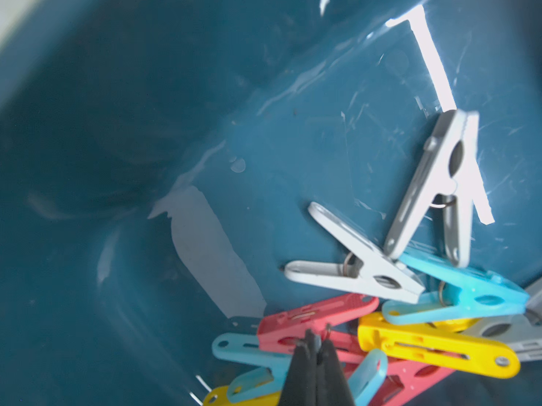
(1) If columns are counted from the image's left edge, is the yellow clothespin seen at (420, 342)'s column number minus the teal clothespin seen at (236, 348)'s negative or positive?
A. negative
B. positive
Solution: B. positive
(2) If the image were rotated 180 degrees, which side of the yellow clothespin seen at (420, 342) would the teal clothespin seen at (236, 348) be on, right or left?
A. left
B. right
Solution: B. right
